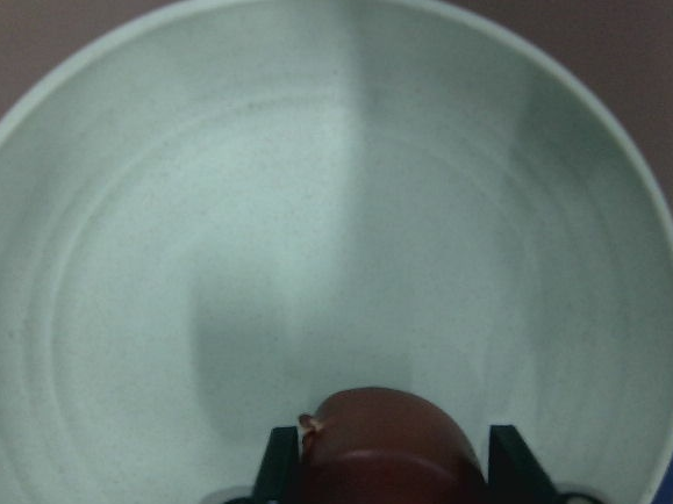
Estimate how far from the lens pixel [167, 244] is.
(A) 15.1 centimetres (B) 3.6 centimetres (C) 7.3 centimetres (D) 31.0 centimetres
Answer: A
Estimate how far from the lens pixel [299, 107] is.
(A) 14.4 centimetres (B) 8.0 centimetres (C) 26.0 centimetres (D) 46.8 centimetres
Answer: A
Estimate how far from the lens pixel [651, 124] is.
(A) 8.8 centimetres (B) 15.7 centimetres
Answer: B
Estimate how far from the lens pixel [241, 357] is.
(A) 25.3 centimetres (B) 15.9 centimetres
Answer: B
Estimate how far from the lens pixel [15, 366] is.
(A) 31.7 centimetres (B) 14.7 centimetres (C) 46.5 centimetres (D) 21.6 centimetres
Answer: B
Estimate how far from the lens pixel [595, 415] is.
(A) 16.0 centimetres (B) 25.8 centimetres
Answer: A
